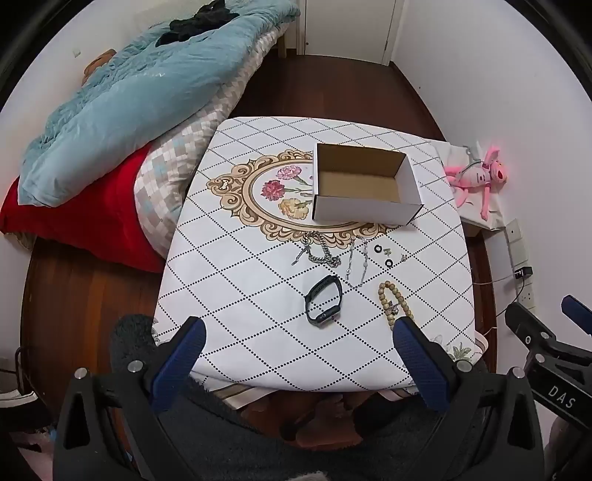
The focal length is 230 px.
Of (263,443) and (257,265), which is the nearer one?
(263,443)

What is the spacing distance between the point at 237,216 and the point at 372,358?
1.042 feet

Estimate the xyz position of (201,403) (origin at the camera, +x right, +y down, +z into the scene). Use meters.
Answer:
(-0.138, 0.217, 0.248)

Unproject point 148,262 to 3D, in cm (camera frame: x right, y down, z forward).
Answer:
(-41.1, 3.0, 52.5)

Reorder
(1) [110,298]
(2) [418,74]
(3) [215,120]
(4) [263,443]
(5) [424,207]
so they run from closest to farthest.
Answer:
(4) [263,443] → (5) [424,207] → (3) [215,120] → (1) [110,298] → (2) [418,74]

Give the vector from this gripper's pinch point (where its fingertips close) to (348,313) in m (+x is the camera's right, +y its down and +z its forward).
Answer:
(0.074, 0.057, 0.193)

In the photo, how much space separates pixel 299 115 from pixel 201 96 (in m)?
0.846

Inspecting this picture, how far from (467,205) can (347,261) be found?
2.363ft

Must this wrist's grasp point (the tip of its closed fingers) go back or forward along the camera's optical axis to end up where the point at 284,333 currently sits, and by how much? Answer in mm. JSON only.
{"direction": "forward", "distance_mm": 181}

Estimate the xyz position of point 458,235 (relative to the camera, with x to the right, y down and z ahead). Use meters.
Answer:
(0.323, -0.032, 0.375)

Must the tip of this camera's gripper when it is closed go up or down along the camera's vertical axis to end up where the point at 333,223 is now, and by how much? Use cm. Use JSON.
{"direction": "up", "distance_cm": 8.2}

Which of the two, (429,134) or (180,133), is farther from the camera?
(429,134)

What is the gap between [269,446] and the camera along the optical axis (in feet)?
0.741

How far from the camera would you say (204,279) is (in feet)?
1.110

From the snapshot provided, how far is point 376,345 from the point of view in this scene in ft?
0.999

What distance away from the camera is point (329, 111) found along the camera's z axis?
46.30 inches

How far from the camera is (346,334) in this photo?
311mm

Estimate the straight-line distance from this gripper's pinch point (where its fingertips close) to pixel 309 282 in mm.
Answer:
211

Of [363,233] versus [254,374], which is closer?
[254,374]

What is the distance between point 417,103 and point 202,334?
1891 millimetres

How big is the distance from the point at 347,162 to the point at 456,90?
113.9 cm

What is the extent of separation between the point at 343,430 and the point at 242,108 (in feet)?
5.229

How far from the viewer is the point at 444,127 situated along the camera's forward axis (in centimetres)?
100.5

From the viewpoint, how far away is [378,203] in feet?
1.063

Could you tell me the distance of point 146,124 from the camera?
0.350 meters

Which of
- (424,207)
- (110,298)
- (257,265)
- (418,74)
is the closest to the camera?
(257,265)

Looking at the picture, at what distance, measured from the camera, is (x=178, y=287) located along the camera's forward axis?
1.085 ft
